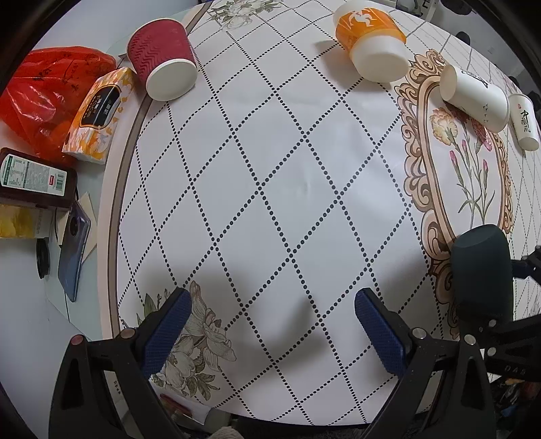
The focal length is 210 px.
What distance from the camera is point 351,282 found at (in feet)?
0.541

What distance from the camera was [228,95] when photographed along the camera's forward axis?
0.619 feet

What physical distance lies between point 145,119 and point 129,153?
50mm

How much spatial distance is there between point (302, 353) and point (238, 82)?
0.942 ft

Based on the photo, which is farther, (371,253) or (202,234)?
(202,234)

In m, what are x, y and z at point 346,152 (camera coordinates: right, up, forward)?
(0.067, 0.070, 0.170)

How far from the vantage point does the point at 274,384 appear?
0.168 metres

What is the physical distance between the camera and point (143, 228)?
195mm

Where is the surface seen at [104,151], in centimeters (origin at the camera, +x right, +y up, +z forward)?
(-22.0, 10.3, 19.5)

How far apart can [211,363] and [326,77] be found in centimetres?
32.7

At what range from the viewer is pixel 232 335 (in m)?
0.176

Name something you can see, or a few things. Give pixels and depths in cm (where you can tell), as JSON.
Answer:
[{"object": "red paper cup", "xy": [162, 60]}, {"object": "tissue pack", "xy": [98, 111]}, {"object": "patterned tablecloth", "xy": [287, 168], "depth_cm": 17.7}, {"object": "small white cup", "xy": [523, 122]}]

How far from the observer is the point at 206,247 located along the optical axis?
0.601ft

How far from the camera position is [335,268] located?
0.549 ft

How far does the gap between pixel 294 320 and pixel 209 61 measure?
12.49 inches

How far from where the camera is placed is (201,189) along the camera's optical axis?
18.7cm

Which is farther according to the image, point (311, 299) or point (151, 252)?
point (151, 252)
